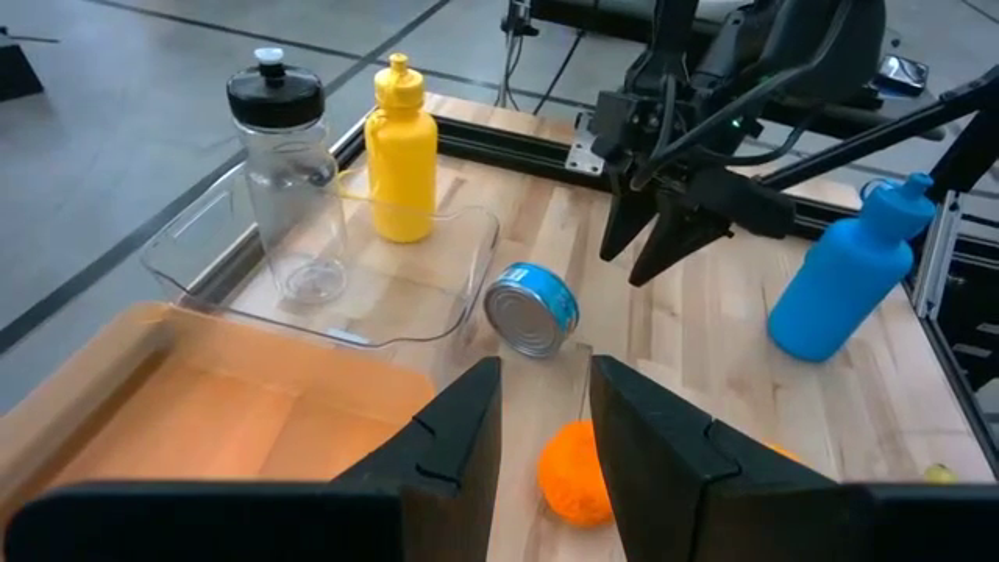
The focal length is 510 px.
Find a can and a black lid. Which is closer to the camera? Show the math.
Can: pixel (528, 303), depth ≈ 43.3 cm
Black lid: pixel (275, 91), depth ≈ 36.4 cm
Compare the depths: 36.4 < 43.3
Closer: black lid
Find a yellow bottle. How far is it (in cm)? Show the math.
Location: (400, 127)
Opposite edges: (401, 55), (401, 241)
Apparent span = 241 - 55 = 186 px
True span ≈ 19.4 cm
Distance from the camera = focal length × true span / apparent span = 510 × 19.4 / 186 = 53.2 cm
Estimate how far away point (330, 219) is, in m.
0.452
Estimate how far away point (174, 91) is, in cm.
252.8
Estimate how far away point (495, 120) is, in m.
0.796
